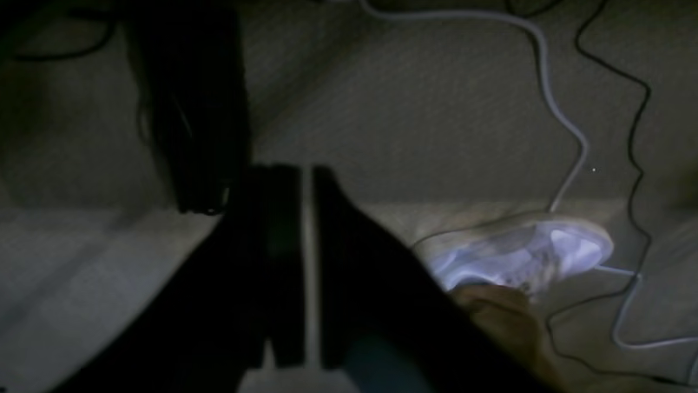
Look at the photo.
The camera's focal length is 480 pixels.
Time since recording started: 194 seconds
Question: depth check: the point at (260, 27) vs the point at (595, 78), which is farther
Answer: the point at (595, 78)

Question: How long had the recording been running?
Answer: The recording had been running for 194 seconds.

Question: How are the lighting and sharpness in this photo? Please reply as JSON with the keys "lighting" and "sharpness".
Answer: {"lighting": "dim", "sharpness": "soft and somewhat blurry"}

Question: In the actual world, the white shoe at (530, 252) is how far from the point at (262, 57)? In millimeters, please.
Answer: roughly 504 mm

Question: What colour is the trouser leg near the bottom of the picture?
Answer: Brown

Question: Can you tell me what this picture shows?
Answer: A dim view past a dark gripper shows a floor area with loose cables, a foot in a shoe with part of a brown trouser leg, and a tall black object on the left.

Question: I want to know how far the point at (473, 111) is from the camera. In millimeters, please.
Answer: roughly 705 mm

Question: Which is closer to the camera if you compare the point at (262, 57) and the white shoe at (530, 252)?
Answer: the point at (262, 57)

